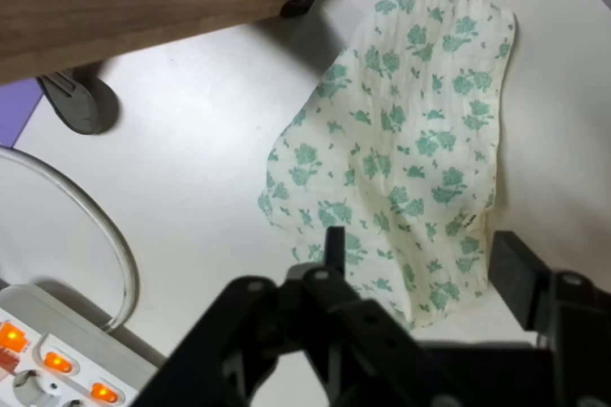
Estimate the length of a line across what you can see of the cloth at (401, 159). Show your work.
Real size ≈ 16.1 cm
Endpoints: (273, 146), (496, 170)
Apparent size = √((496 − 273)² + (170 − 146)²) = 224 px
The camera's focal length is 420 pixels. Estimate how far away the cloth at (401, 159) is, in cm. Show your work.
Depth = focal length × real size ÷ apparent size = 420 × 16.1 ÷ 224 = 30.2 cm
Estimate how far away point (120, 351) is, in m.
0.35
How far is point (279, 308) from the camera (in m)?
0.12
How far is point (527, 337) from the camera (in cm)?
34.2
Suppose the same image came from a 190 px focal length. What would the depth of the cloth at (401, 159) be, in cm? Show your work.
Depth = focal length × real size ÷ apparent size = 190 × 16.1 ÷ 224 = 13.7 cm
